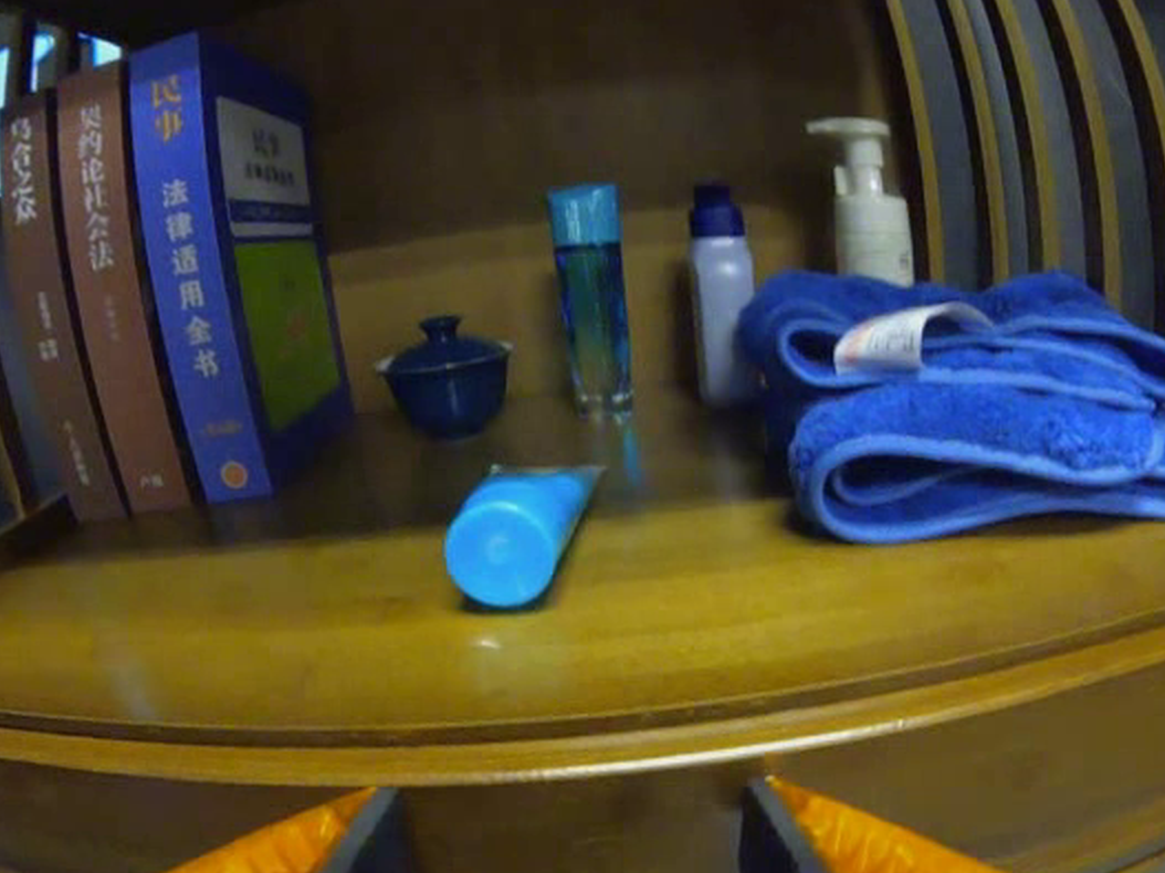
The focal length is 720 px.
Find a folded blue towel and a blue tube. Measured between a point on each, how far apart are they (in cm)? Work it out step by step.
Folded blue towel: pixel (984, 403), depth: about 18.9 cm
Blue tube: pixel (518, 533), depth: about 19.5 cm
Offset across the image: about 14.4 cm
Depth offset = 19.5 - 18.9 = 0.6 cm
Distance = sqrt(offset across the image^2 + depth offset^2) = sqrt(14.4^2 + 0.6^2) = 14.4 cm
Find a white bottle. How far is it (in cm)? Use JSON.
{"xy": [719, 295], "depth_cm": 35.0}
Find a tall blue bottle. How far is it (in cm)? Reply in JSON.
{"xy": [589, 295], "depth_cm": 36.6}
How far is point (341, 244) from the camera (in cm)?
42.7
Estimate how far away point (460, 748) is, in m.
0.146
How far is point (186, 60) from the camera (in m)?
0.241
